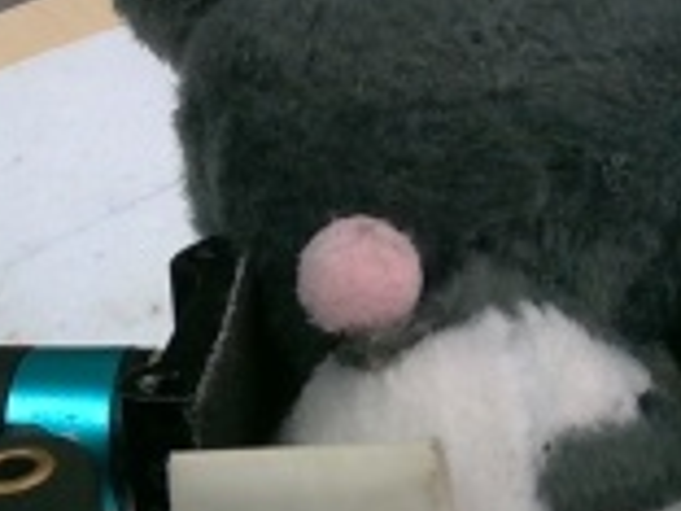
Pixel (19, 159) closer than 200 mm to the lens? nope
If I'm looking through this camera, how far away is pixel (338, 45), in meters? roughly 0.072 m
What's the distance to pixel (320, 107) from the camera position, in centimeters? roughly 7.1 cm
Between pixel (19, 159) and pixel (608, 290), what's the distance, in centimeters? roughly 40.8 cm
